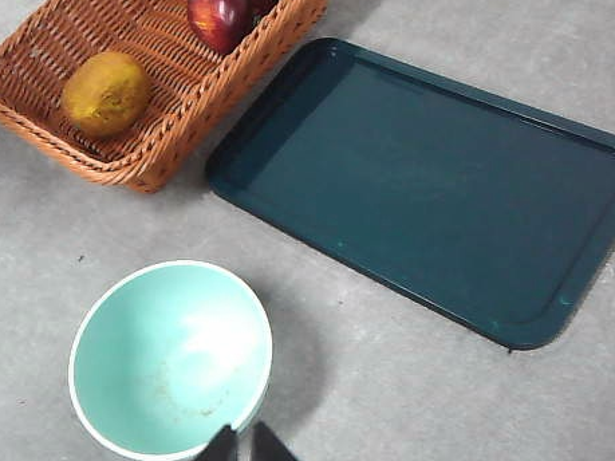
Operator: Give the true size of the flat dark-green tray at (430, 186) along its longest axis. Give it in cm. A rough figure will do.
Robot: I'd put the flat dark-green tray at (430, 186) at 27 cm.
